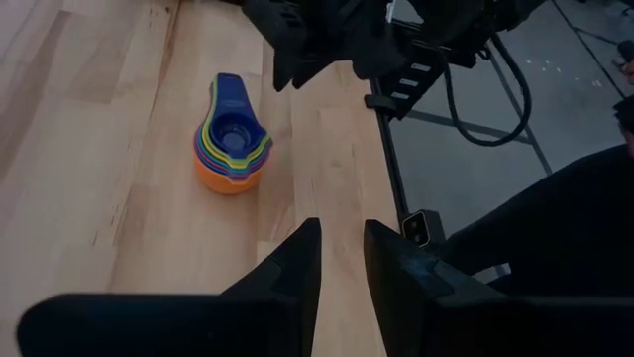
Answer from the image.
If I drew a straight line from point x=578, y=110 to the dark blue cup seen at x=236, y=129, how long would it be? Reply in plain English. About 330.0 centimeters.
If I drew a straight line from point x=137, y=269 to point x=218, y=83, how long would it be? Reply in plain English. About 21.8 centimeters.
If I drew a straight line from point x=239, y=232 to point x=122, y=258, how long would it be? Reply in plain English. About 11.7 centimeters.
If I drew a straight line from point x=407, y=267 to point x=536, y=134, how long would it be? Reply in plain English. About 270.4 centimeters.
Range to the dark blue cup seen at x=236, y=129? Reply in plain English. Close to 35.5 centimeters.
What is the depth value of point x=578, y=110? Reply in plain English. About 268.0 centimeters from the camera.
I'm trying to figure out if point x=239, y=232 or point x=137, y=269 is closer to the camera. Which? Reply in plain English. Going with point x=137, y=269.
What's the z-distance of point x=536, y=134 from the camera? Reply in plain English. Close to 227.2 centimeters.
